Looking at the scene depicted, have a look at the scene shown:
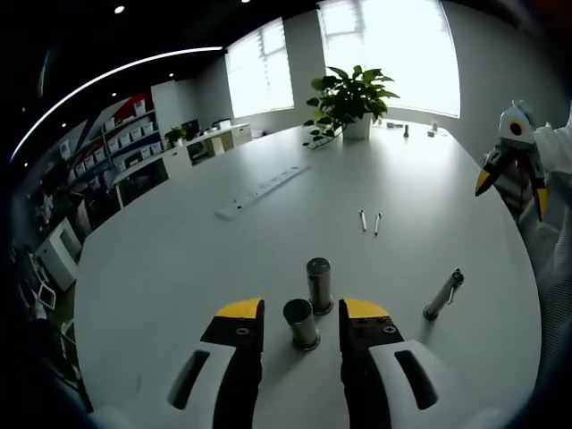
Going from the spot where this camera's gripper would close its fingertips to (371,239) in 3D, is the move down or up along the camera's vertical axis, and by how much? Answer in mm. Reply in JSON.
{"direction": "up", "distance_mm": 29}

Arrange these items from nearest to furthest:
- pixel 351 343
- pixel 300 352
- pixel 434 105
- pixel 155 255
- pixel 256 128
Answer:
pixel 351 343, pixel 300 352, pixel 155 255, pixel 434 105, pixel 256 128

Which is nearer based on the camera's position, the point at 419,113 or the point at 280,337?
the point at 280,337

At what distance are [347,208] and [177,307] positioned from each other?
0.999ft

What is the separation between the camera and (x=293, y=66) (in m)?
2.157

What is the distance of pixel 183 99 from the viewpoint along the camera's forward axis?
353.4 centimetres

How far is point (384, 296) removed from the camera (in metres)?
0.175

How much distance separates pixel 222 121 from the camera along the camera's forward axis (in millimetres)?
3038

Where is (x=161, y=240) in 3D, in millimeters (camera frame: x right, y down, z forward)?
(-278, 46, 309)

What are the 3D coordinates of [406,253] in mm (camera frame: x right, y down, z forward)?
(142, 46, 218)

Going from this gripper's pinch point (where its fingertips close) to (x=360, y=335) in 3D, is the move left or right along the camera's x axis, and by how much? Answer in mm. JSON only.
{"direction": "right", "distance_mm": 25}

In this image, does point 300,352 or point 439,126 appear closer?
point 300,352

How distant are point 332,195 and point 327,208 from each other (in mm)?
50

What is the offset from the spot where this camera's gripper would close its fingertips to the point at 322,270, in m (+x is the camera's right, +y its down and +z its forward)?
(0.015, -0.018, 0.026)

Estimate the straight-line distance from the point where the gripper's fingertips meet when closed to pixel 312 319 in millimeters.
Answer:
14

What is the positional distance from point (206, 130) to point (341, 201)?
358.8 cm

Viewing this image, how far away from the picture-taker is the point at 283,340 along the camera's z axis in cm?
15.0

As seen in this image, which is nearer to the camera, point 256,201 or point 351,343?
point 351,343

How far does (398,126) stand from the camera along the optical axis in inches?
42.84

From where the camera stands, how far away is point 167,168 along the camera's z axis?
206.2 centimetres

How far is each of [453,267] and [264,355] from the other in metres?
0.245

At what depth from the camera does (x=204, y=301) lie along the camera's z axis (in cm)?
19.2

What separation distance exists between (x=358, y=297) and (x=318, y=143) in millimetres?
696

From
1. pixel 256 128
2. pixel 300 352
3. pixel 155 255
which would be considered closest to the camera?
pixel 300 352

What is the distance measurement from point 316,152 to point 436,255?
53.8 centimetres

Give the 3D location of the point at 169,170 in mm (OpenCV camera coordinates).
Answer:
(-1764, -655, 2088)

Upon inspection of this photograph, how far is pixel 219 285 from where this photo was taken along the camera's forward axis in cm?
21.3
